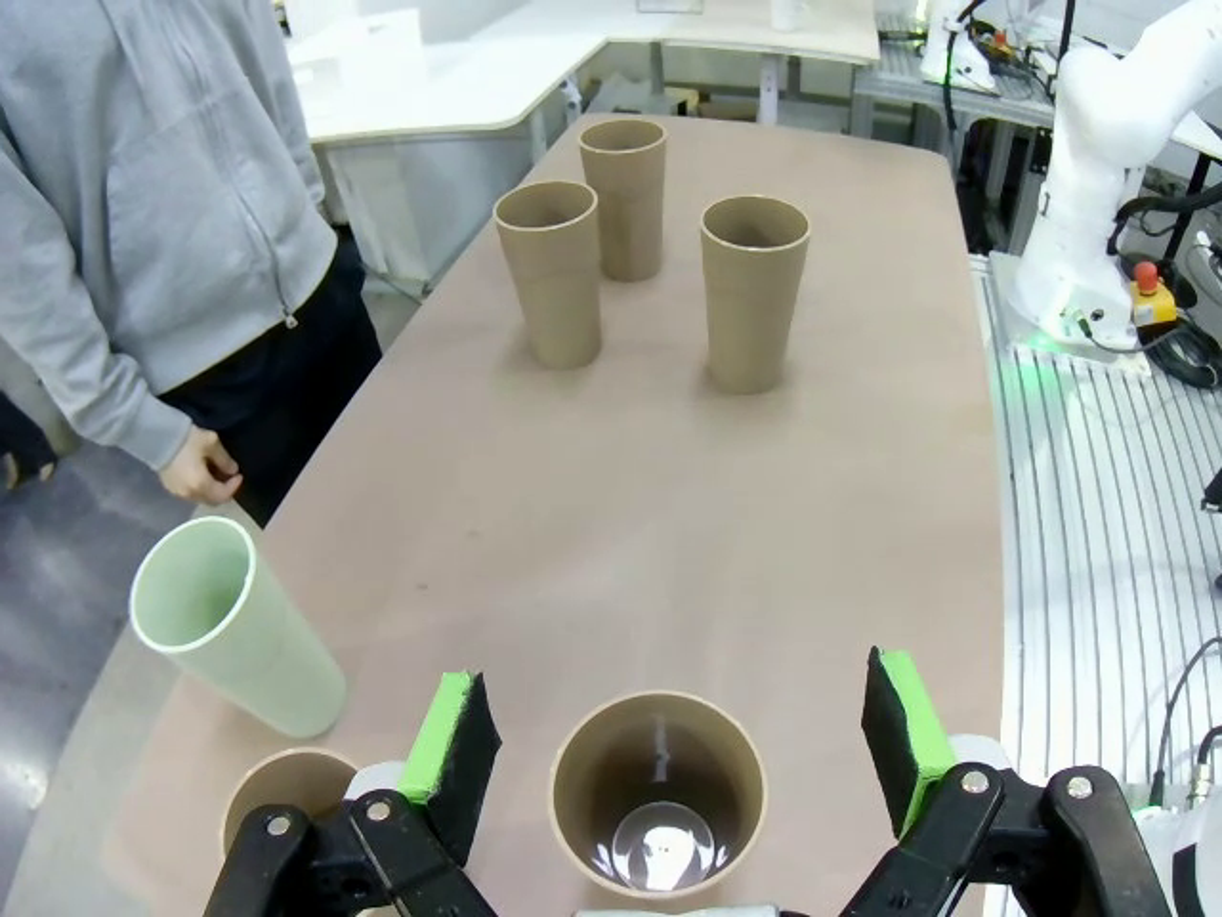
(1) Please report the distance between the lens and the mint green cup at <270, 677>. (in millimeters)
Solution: 356 millimeters, roughly.
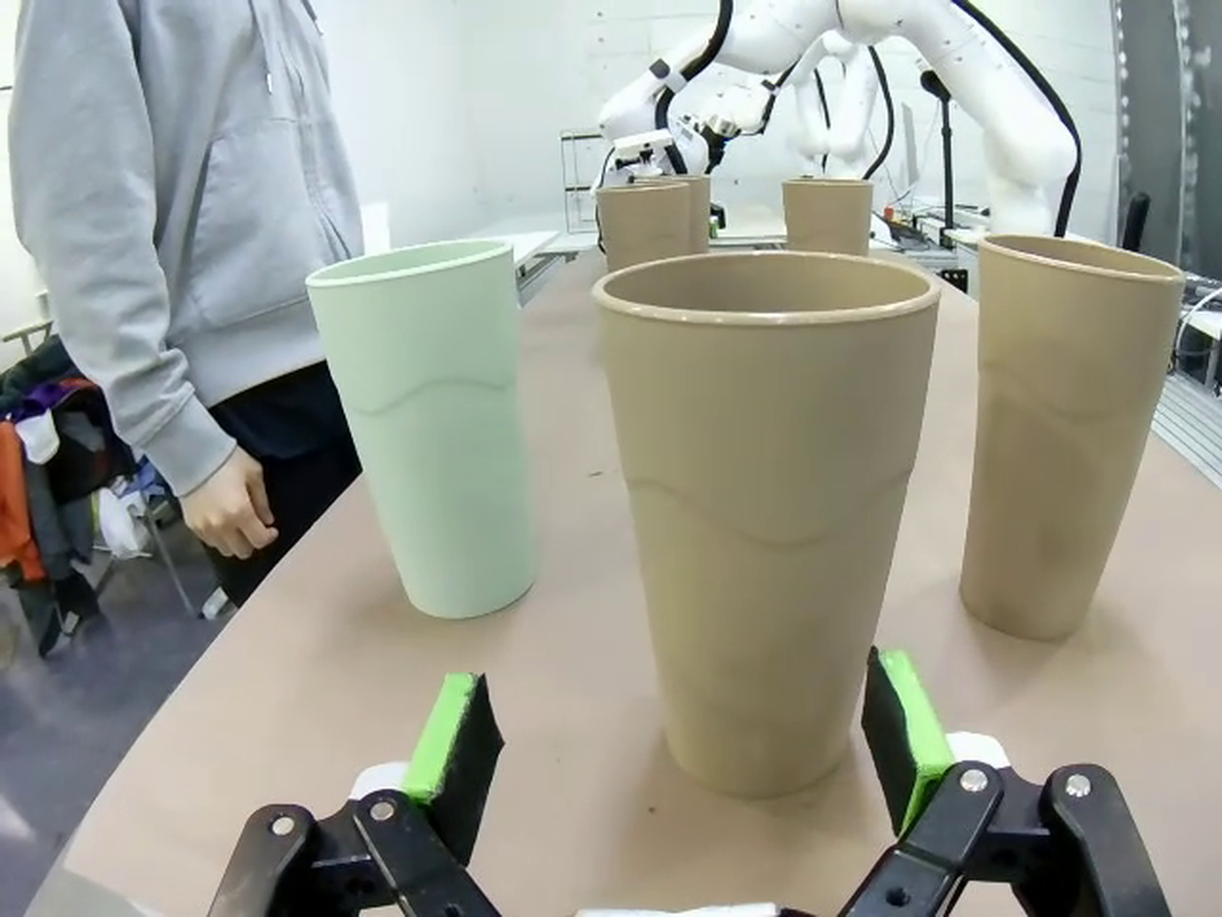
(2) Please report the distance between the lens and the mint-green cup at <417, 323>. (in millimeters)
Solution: 248 millimeters, roughly.
